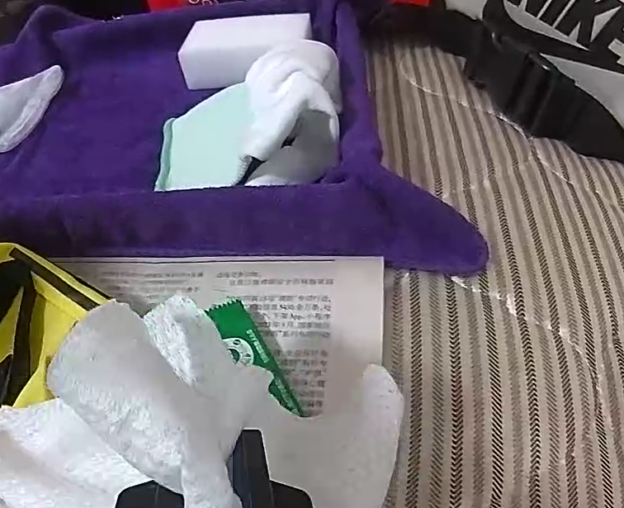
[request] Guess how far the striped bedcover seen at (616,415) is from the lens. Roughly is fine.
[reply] I'd estimate 0.17 m.
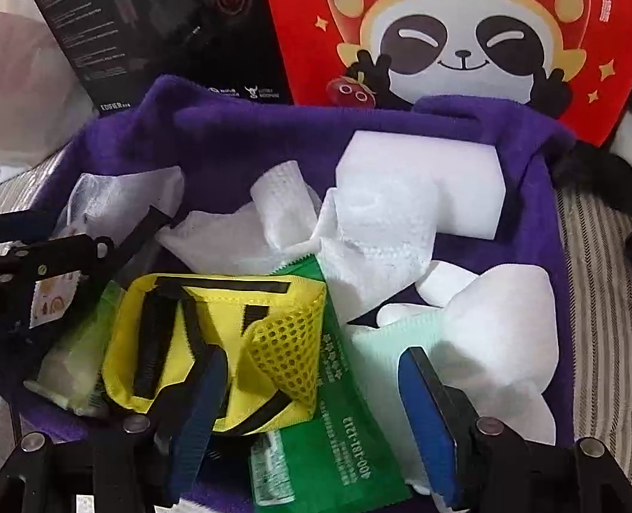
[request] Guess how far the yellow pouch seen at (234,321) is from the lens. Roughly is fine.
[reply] I'd estimate 0.15 m.
